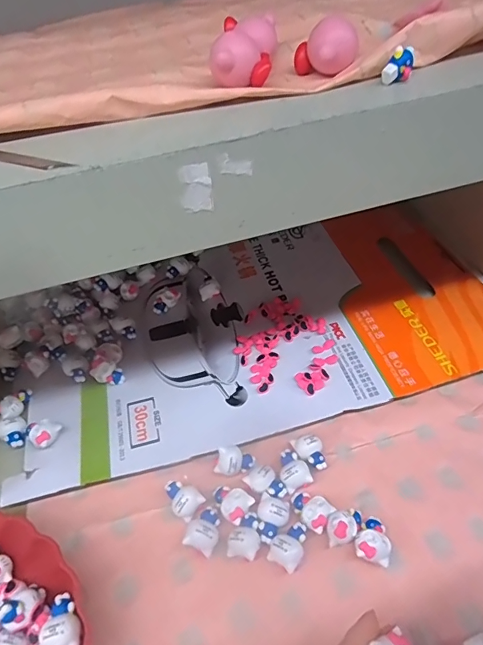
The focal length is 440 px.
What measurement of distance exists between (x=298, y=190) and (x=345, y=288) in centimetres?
29.4

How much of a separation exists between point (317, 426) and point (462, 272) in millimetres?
267

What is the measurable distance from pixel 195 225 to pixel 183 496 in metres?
0.23

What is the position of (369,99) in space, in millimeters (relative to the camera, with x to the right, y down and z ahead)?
(73, -127, 253)

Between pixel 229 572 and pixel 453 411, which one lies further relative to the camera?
pixel 453 411

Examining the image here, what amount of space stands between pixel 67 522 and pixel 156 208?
28.7cm

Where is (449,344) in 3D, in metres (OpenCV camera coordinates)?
(0.209, 0.022, 0.448)

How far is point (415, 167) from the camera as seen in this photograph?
266 mm

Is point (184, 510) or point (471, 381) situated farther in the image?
point (471, 381)

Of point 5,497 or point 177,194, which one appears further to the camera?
point 5,497

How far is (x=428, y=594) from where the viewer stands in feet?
1.04

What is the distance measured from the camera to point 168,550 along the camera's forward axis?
14.11 inches

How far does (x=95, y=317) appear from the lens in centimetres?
50.1

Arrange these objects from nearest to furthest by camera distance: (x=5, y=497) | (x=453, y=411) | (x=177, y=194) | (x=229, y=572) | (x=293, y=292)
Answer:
(x=177, y=194) → (x=229, y=572) → (x=5, y=497) → (x=453, y=411) → (x=293, y=292)

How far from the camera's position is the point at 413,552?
337mm

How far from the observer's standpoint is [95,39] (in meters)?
0.35

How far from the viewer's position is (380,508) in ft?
1.19

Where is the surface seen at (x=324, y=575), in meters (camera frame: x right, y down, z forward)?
(0.061, 0.187, 0.329)

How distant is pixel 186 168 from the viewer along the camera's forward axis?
0.22m

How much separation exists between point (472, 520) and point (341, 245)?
0.34 metres

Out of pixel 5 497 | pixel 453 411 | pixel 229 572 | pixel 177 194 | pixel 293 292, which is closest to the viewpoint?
pixel 177 194

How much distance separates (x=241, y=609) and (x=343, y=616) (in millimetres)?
73

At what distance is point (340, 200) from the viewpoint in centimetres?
26.4
